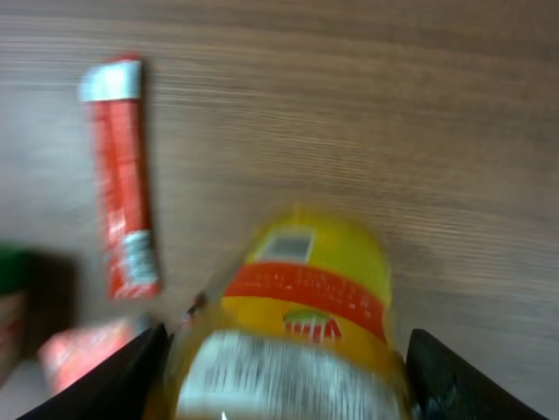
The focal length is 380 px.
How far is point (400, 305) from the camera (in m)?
0.24
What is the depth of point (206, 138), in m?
0.24
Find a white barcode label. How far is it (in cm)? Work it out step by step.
Location: (136, 243)
Endpoints: (132, 232), (144, 284)
Apparent size = √((144 − 132)² + (284 − 232)²) = 53 px
Actual size ≈ 3.3 cm
Depth = focal length × actual size / apparent size = 380 × 3.3 / 53 = 23.7 cm
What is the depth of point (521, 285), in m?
0.23
